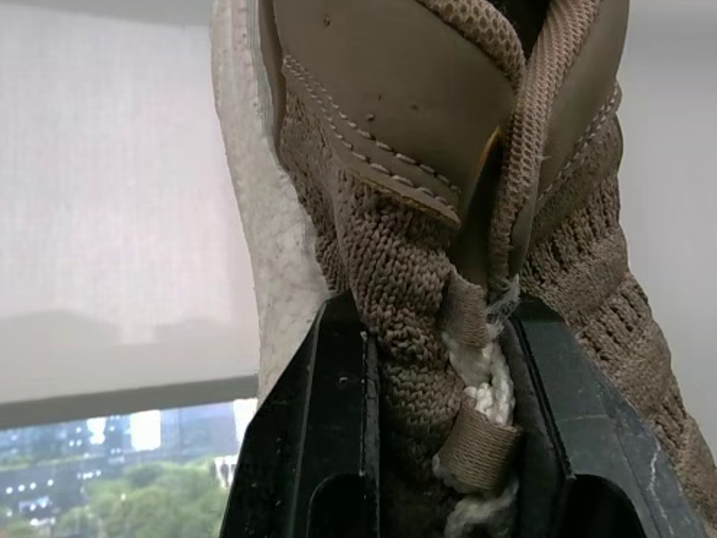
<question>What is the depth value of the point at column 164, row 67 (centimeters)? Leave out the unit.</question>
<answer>71.6</answer>
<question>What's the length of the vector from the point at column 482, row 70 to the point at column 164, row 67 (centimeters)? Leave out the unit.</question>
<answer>74.1</answer>
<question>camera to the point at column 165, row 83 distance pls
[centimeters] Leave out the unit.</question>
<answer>71.5</answer>
